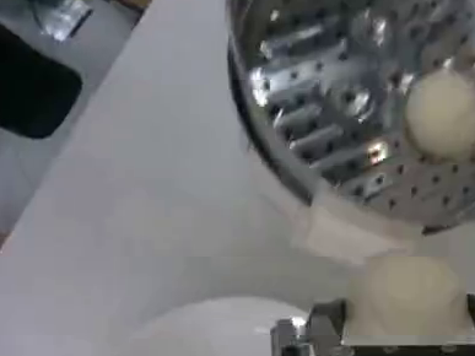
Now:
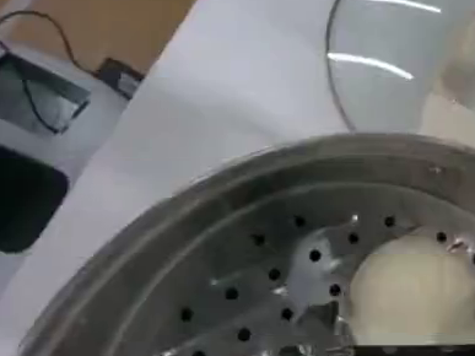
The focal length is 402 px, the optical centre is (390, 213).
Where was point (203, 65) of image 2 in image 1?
out of view
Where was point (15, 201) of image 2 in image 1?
[35, 92]
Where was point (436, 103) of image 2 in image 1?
out of view
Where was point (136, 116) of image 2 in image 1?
out of view
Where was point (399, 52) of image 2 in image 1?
out of view
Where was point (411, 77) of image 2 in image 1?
out of view
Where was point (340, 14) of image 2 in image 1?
out of view
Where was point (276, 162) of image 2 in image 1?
out of view
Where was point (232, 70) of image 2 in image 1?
out of view
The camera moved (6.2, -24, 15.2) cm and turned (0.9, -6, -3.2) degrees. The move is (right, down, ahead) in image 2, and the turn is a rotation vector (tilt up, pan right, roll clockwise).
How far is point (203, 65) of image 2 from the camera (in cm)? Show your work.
Match in image 1: out of view, so can't triangulate
Depth: about 38.3 cm
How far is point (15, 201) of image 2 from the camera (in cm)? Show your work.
Match in image 1: (35, 92)
Lens distortion: too large to triangulate
Depth: about 69.6 cm
